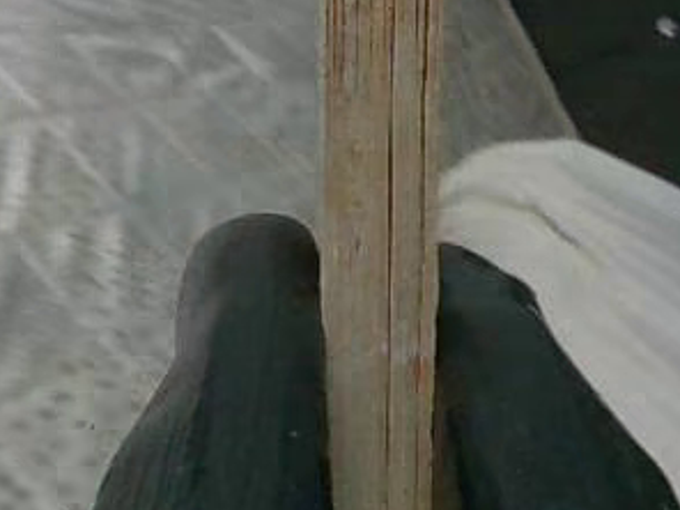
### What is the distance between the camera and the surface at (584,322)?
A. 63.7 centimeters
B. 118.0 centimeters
A

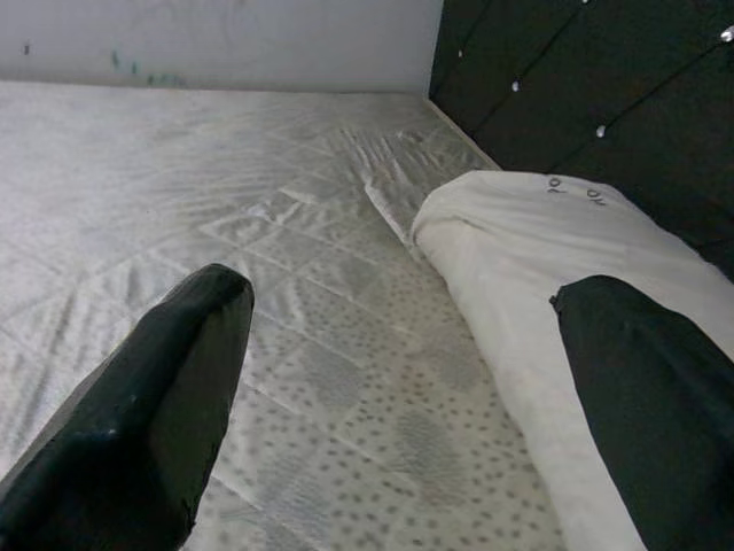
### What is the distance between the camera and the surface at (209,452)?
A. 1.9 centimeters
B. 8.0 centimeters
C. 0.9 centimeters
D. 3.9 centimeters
B

